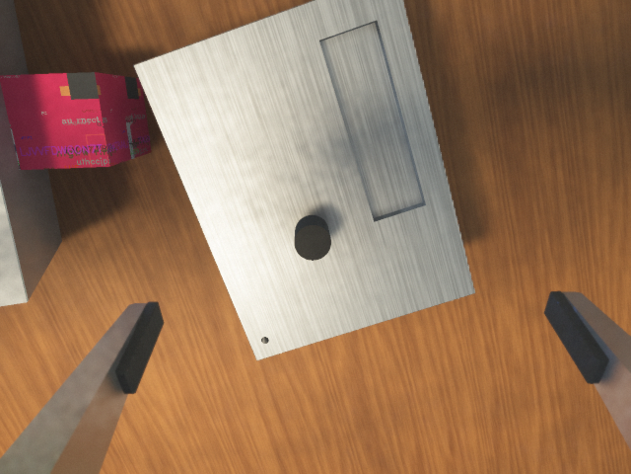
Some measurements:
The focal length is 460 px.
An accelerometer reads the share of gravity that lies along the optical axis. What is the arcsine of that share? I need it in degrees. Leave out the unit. 73
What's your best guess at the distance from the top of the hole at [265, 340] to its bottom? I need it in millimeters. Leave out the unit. 6
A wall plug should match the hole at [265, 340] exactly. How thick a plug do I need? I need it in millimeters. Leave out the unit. 4
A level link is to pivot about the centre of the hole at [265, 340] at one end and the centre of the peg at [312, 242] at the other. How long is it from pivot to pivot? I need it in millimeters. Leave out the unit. 65
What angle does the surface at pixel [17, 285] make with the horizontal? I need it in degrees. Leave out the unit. 19
